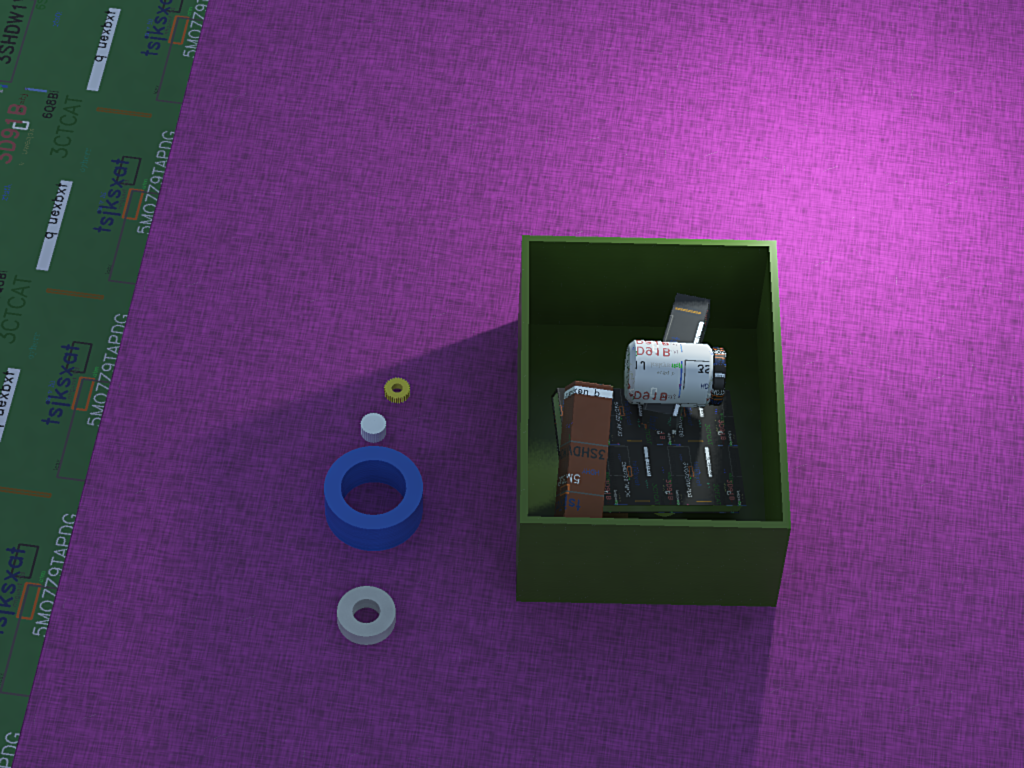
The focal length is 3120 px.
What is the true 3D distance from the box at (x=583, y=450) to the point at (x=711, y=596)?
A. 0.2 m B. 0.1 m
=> A
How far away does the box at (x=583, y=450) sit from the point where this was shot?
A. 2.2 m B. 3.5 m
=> B
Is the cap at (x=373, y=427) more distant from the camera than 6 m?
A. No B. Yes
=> A
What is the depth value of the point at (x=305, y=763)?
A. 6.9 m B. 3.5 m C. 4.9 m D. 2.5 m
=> B
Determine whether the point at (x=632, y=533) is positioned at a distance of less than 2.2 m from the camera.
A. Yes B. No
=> B
